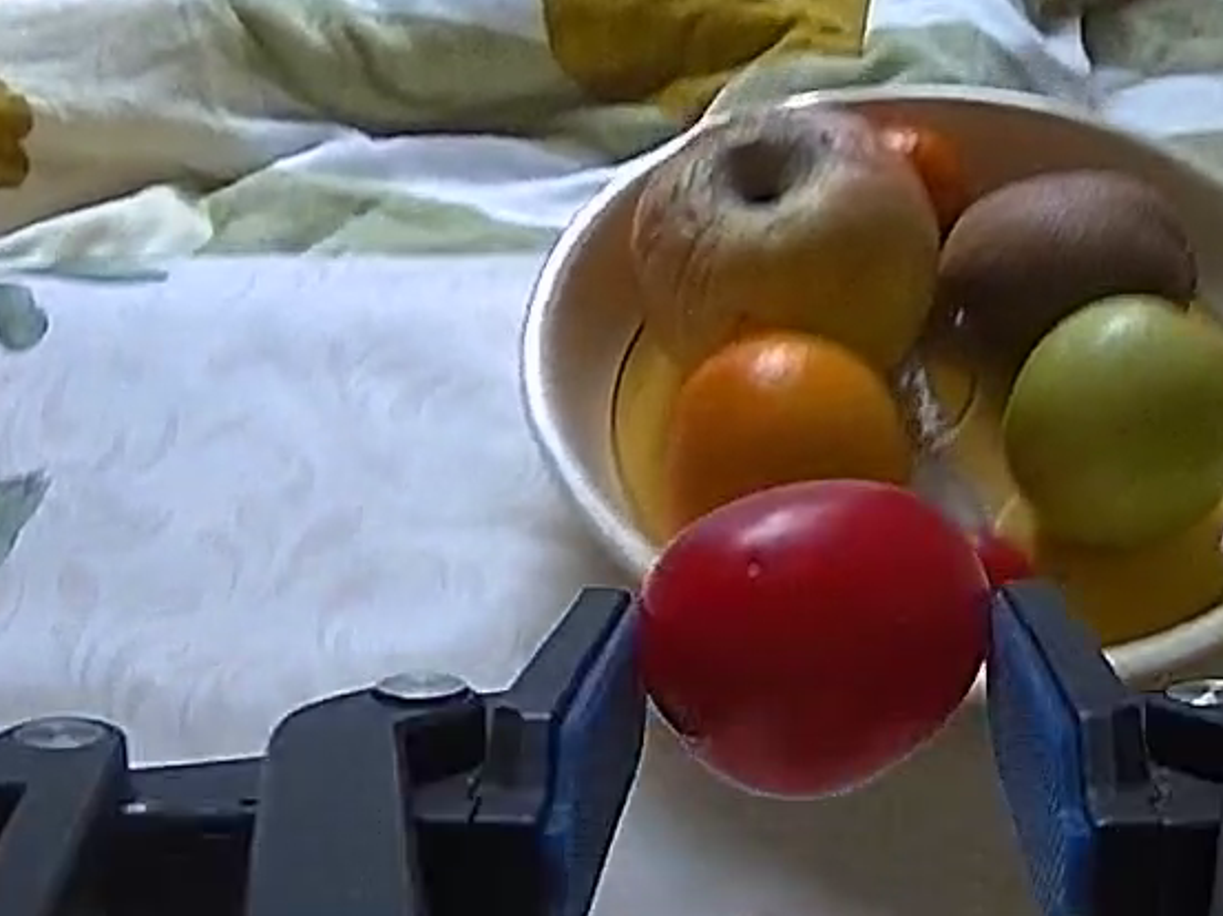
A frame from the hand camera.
Cropping steadily from the right border, which object starts losing pixels first: the red tomato at [812, 629] or the kiwi?
Answer: The kiwi
Would a student be correct in claiming the camera is closer to the red tomato at [812, 629] than to the kiwi?
Answer: Yes
From which side should air be blown at the kiwi to move it toward the photo's middle, left or right?
Answer: Right
